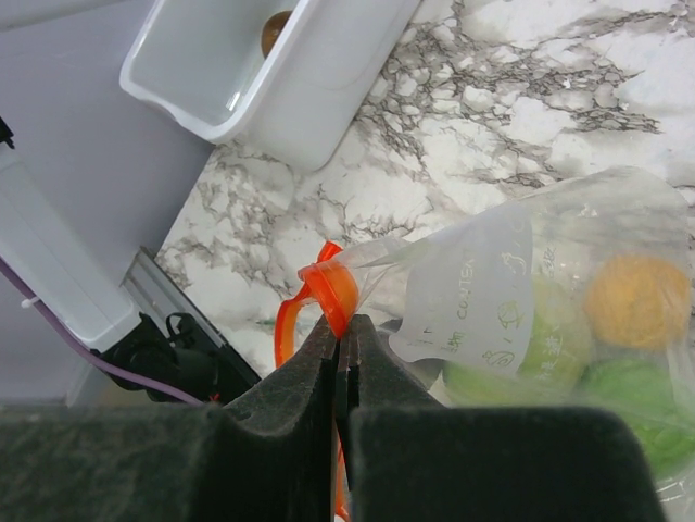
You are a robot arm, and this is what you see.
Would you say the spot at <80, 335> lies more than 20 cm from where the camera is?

Yes

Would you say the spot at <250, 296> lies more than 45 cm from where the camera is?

Yes

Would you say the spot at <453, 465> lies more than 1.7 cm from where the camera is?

Yes

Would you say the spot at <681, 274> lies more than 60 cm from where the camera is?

No

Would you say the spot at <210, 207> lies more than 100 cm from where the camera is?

No

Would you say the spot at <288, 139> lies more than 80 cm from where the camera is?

No

